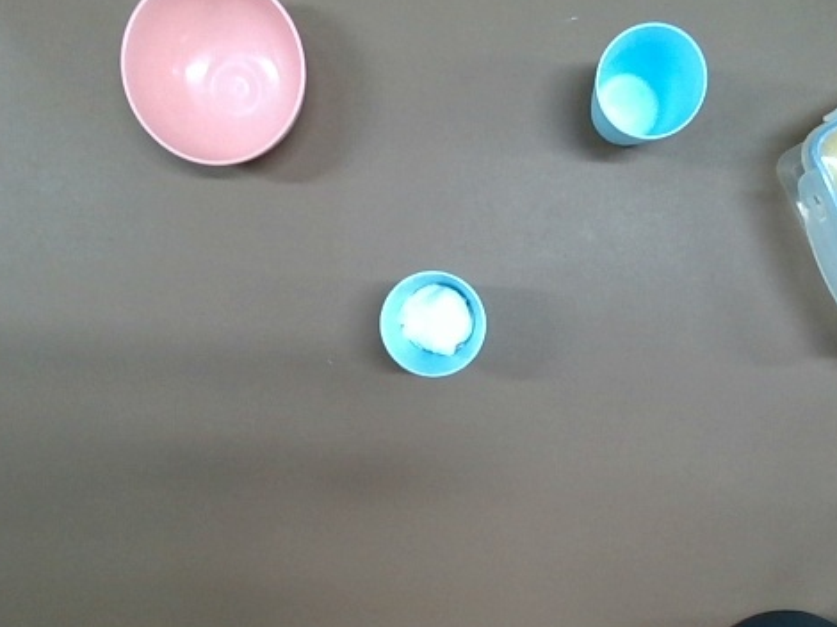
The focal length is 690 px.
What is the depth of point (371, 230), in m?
0.563
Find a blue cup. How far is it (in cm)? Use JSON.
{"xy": [649, 91], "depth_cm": 53.9}
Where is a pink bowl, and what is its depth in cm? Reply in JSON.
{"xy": [212, 61], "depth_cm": 53.0}
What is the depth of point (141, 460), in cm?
59.9
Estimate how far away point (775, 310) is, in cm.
57.0
